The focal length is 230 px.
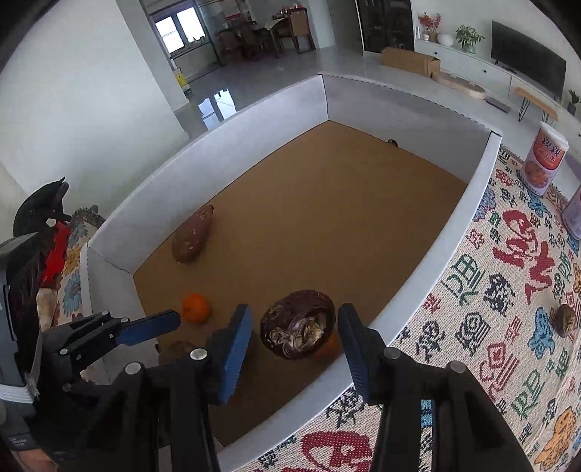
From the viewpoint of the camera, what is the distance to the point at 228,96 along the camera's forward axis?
220.6 centimetres

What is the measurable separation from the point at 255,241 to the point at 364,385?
0.230 m

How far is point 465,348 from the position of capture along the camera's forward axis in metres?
0.152

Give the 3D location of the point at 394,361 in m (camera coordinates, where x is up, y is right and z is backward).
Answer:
(-0.040, 0.034, -0.061)

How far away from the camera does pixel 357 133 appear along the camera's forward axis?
355mm

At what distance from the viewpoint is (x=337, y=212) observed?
0.890 ft

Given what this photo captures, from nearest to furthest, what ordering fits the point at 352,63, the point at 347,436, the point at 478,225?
the point at 347,436
the point at 478,225
the point at 352,63

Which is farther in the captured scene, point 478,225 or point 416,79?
point 416,79

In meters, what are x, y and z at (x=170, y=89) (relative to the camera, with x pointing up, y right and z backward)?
(1.921, -1.544, -2.240)

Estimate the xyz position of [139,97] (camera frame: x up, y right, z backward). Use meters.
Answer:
(1.054, -1.117, -1.204)

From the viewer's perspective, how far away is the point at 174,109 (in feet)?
8.054

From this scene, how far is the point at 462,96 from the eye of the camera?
138.5cm

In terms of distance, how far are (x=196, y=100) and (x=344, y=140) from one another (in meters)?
3.000

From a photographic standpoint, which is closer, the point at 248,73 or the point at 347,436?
the point at 347,436

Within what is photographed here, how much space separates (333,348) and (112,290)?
0.267 metres

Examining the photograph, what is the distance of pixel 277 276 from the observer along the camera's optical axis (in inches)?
9.51

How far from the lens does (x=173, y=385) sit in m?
0.049

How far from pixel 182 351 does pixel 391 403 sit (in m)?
0.202

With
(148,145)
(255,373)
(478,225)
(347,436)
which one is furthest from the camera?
(148,145)

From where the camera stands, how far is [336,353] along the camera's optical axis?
17.9 centimetres

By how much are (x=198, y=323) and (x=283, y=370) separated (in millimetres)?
110

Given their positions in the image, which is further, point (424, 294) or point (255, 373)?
point (255, 373)

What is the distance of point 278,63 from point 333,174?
347.4 centimetres
